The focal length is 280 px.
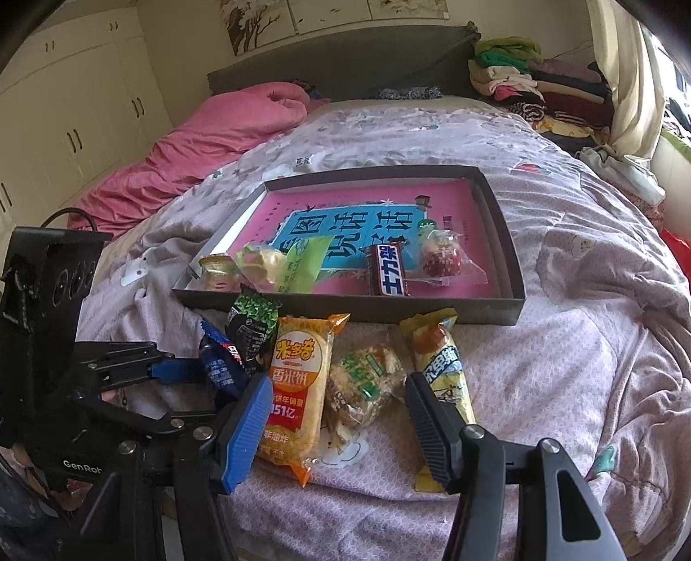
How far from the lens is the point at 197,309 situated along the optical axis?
0.782ft

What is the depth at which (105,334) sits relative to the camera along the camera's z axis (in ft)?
0.792

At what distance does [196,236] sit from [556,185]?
0.530 meters

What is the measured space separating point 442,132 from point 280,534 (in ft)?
2.605

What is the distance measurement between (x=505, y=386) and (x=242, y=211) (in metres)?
0.351

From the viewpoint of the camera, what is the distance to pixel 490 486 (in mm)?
48

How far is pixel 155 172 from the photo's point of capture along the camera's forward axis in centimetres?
59.6

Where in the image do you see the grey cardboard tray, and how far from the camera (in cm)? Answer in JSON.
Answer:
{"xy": [501, 314], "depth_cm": 15.8}

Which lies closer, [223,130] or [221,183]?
[221,183]

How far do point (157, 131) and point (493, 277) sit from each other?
3127mm

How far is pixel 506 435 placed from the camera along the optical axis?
0.118 m

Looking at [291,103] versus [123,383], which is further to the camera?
[291,103]

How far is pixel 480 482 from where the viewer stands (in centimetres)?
5.0

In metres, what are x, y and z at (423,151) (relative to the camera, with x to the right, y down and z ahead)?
(0.153, -0.257, 0.487)

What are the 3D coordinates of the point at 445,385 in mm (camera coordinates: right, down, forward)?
(56, 57, 138)

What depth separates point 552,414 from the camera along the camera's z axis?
0.378 feet

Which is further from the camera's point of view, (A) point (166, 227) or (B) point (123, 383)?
(A) point (166, 227)

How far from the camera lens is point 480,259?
0.727ft
